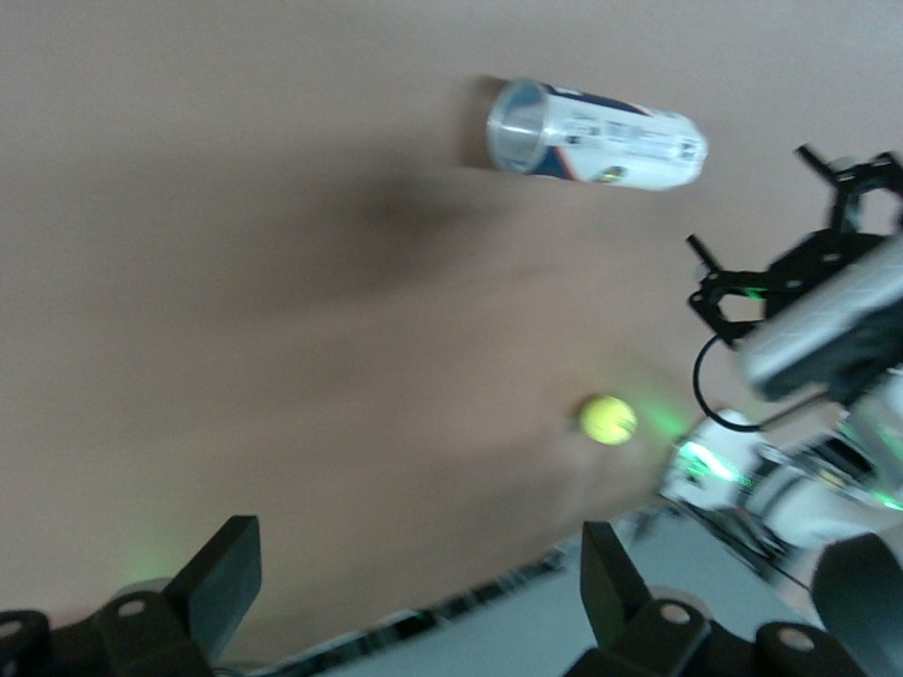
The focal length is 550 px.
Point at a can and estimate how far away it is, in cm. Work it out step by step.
Position in the image: (594, 136)
Edges: (587, 181), (605, 99)
Apparent span = √((605 − 587)² + (181 − 99)²) = 84 px
Physical span ≈ 6.9 cm
Depth = focal length × physical span ÷ apparent span = 550 × 6.9 ÷ 84 = 45.2 cm
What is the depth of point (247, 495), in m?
0.572
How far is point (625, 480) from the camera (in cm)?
99.7
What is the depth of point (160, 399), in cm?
46.6
